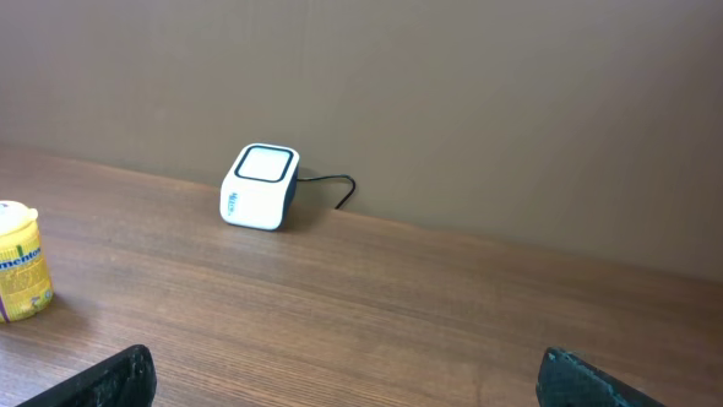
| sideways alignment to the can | left: 282 mm |
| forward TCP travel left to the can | 201 mm |
